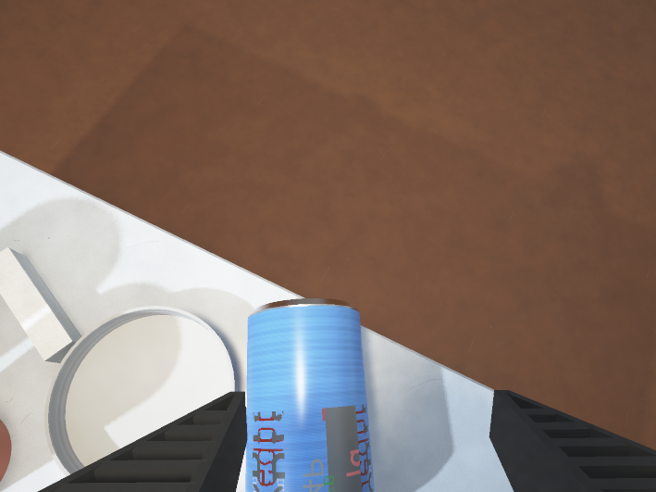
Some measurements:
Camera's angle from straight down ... 21°
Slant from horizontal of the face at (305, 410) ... 3°
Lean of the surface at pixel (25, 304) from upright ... 90°
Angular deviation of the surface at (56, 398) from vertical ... 1°
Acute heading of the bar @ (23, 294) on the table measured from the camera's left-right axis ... 48°
